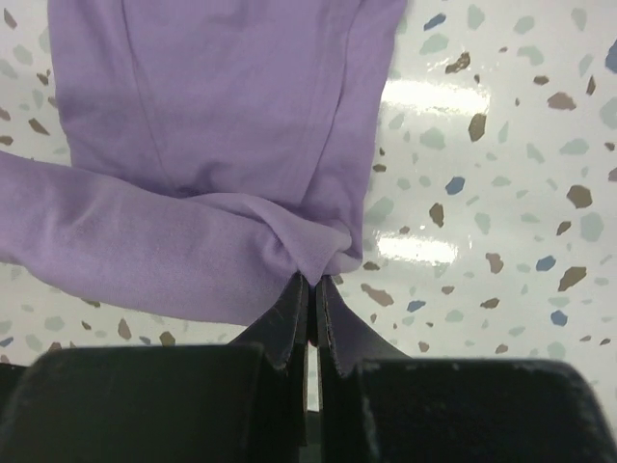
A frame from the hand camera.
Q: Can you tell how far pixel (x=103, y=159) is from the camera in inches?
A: 11.4
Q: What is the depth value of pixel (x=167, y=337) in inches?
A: 13.4
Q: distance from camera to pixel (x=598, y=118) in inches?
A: 10.9
